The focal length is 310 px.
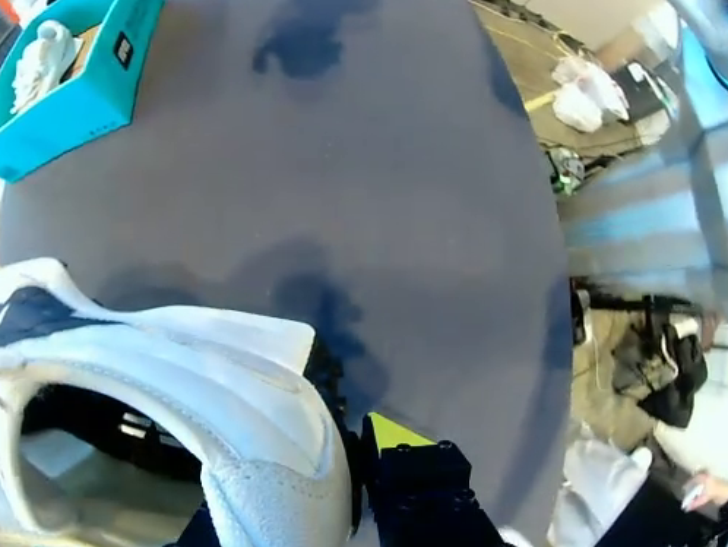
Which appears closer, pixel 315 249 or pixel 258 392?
pixel 258 392

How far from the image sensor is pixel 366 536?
333 mm

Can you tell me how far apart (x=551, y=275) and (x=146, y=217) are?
1.914 feet

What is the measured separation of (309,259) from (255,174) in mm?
126

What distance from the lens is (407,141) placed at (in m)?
0.392

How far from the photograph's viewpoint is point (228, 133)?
345mm

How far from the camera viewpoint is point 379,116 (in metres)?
0.388

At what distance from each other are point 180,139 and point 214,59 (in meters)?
0.153

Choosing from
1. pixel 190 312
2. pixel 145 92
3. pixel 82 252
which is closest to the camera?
pixel 190 312

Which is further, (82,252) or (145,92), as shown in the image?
(145,92)

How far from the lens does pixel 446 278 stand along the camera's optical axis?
38.5 centimetres

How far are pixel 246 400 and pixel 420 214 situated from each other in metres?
0.347

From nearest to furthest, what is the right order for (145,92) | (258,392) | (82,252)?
(258,392) → (82,252) → (145,92)

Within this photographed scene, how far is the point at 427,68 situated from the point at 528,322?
16.71 inches

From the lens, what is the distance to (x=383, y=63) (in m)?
0.399

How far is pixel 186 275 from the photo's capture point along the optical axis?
0.322m

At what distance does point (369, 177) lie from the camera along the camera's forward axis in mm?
376

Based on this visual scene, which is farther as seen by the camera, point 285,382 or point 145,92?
point 145,92

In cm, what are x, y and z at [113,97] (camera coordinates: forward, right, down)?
(25.7, -32.3, -24.6)

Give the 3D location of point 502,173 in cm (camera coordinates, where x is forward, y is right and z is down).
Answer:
(42.0, 21.1, -15.4)

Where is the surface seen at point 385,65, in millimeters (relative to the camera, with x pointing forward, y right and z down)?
(399, 39, -323)

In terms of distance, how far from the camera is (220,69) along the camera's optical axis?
13.73 inches

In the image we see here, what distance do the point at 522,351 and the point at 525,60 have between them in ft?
6.888
